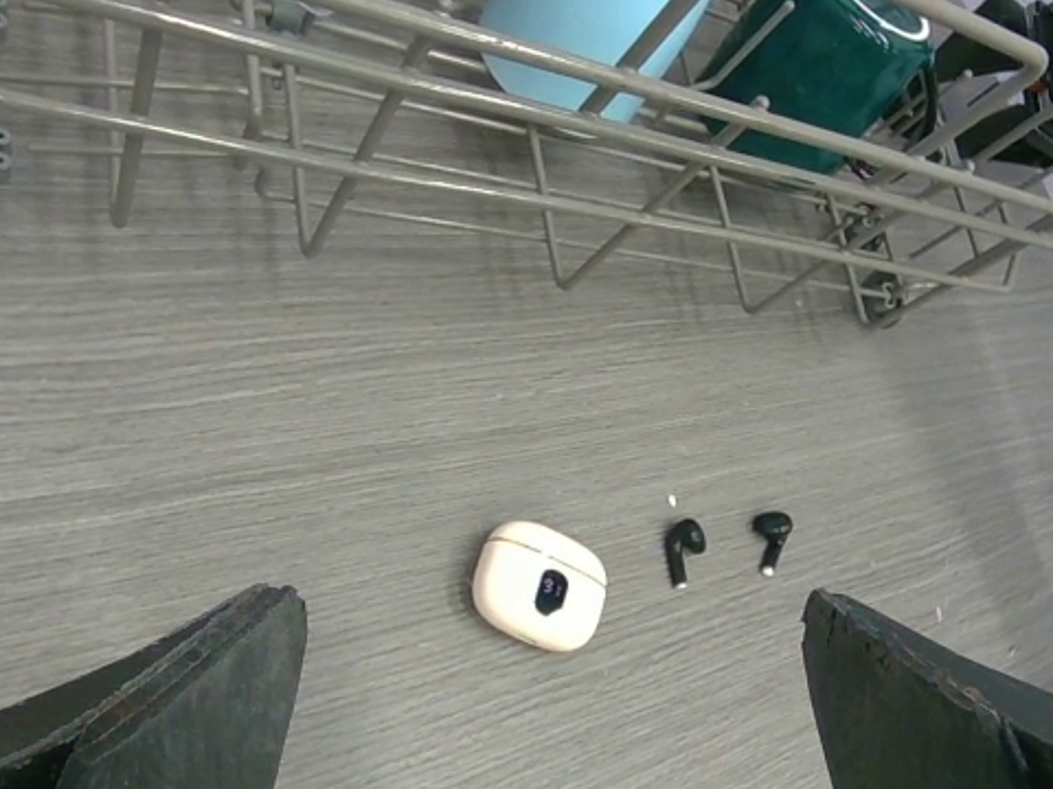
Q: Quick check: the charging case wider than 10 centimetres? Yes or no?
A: no
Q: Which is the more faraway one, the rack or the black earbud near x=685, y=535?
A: the black earbud
